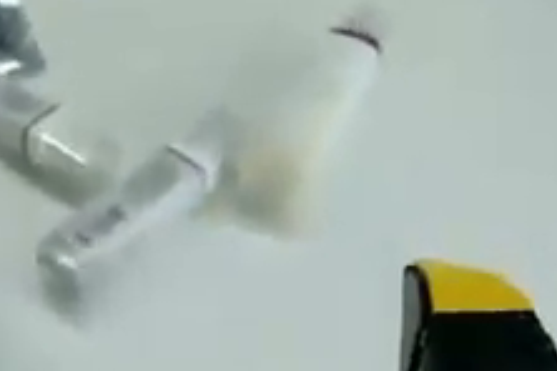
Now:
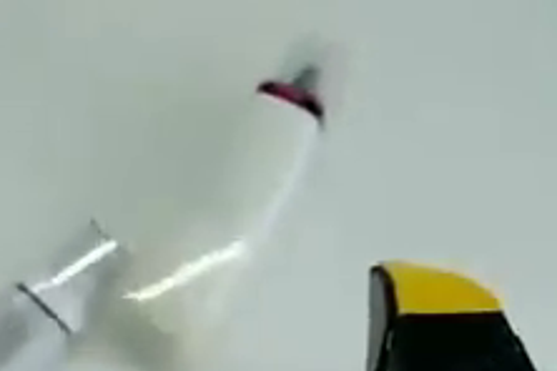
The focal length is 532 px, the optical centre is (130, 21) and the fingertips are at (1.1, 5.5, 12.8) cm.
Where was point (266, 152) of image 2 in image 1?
[331, 85]
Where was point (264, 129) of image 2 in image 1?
[329, 68]
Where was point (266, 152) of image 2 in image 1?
[331, 85]
